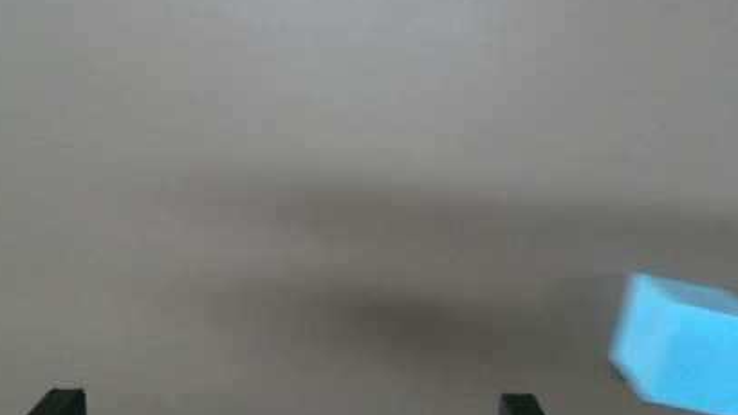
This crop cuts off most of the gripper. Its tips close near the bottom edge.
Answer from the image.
Aligning the TCP with the blue block requires a shift to the right.
Projected onto the approach axis, the distance from the fingertips to the blue block comes to 0.230 meters.
